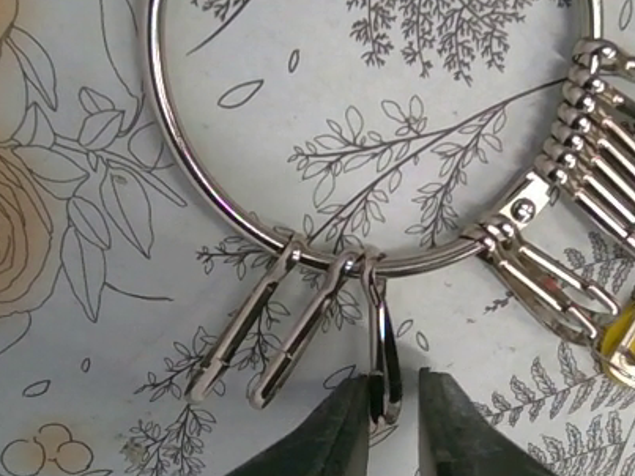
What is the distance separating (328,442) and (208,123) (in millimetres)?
63

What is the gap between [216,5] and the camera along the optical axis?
12.3cm

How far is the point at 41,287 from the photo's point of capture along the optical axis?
13.6 cm

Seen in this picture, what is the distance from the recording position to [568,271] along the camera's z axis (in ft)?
0.469

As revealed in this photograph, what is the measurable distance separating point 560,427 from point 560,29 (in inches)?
3.63

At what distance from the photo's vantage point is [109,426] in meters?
0.146

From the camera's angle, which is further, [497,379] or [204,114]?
[497,379]

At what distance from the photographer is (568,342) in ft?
0.492

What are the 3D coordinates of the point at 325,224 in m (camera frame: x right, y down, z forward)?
(0.002, -0.002, 0.137)

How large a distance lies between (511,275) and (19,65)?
0.326ft

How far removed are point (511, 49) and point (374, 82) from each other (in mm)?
27

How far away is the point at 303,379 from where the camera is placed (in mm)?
147

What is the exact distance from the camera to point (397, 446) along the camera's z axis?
0.155m

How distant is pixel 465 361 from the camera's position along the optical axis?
0.490 feet

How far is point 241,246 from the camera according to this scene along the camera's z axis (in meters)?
0.137

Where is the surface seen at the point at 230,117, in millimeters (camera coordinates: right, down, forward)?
(-15, -22, 129)

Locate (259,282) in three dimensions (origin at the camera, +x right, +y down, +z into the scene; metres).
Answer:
(-0.011, 0.009, 0.137)

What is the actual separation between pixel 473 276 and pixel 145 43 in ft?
0.254

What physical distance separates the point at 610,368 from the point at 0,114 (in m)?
0.135

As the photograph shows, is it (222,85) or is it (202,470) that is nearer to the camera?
(222,85)
